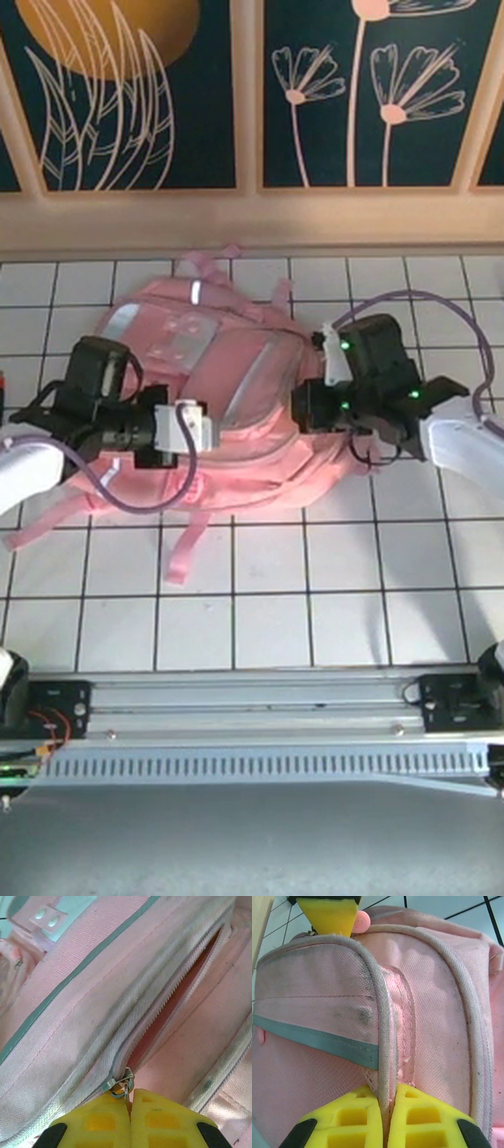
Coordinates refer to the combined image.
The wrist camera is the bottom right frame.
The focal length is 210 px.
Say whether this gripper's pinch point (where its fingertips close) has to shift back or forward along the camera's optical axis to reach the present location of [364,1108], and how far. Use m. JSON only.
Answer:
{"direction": "back", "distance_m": 0.022}

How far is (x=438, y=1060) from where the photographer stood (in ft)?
0.319

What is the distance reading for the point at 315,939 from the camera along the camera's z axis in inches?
4.31

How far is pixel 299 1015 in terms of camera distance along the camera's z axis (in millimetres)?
120

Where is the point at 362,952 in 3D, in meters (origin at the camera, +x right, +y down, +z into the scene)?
(-0.007, -0.030, 0.091)

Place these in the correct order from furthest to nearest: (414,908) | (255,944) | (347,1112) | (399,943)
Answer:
(255,944) → (414,908) → (399,943) → (347,1112)

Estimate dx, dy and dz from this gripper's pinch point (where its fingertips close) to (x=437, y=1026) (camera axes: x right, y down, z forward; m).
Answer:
(0.027, -0.032, 0.009)

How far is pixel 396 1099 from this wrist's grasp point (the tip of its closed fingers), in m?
0.019

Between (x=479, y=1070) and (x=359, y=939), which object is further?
(x=359, y=939)

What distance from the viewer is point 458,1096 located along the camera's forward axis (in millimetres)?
91

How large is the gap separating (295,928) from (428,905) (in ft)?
1.059

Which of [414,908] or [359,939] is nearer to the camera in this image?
[359,939]

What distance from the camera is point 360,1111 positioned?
7.1 centimetres

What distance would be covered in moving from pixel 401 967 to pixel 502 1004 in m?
0.086

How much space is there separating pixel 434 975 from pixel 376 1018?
4.6 centimetres

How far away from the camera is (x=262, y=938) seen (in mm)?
552

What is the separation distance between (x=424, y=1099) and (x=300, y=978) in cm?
9.4

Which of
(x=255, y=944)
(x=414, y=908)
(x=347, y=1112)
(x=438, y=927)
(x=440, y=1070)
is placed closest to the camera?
(x=347, y=1112)

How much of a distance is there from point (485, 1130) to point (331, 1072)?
75 mm

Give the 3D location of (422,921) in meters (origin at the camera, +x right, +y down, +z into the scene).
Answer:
(0.037, -0.083, 0.170)

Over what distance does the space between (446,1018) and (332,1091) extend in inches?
2.72

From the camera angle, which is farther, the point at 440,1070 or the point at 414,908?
the point at 414,908

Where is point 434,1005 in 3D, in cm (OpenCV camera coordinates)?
(2.8, -0.8, 10.5)

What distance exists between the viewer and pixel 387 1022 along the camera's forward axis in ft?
0.262

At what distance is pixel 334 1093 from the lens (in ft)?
0.350

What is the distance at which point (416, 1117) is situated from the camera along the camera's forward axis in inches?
2.82

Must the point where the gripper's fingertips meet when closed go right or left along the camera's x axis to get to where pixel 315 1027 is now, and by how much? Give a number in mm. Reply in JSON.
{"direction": "left", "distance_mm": 34}
